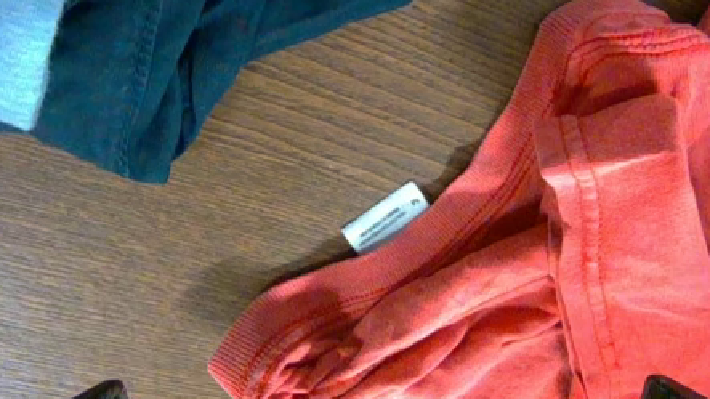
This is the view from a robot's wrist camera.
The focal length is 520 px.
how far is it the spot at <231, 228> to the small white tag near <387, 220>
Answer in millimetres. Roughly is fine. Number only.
57
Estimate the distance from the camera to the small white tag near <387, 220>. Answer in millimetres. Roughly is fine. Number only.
199
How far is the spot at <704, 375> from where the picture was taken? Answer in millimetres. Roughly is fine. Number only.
191
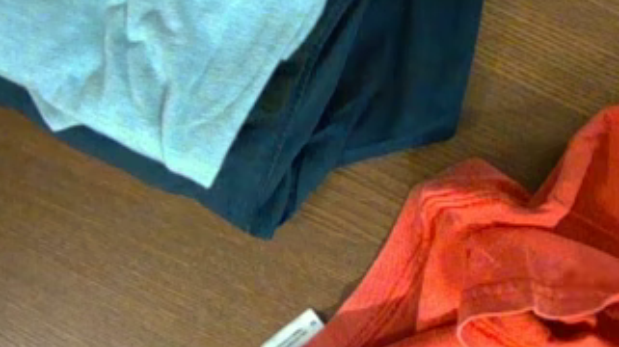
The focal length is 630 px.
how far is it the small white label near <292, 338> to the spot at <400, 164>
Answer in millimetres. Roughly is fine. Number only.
102
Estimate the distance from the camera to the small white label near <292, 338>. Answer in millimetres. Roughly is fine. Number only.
310
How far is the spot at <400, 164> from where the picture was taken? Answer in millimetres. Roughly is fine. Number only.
308
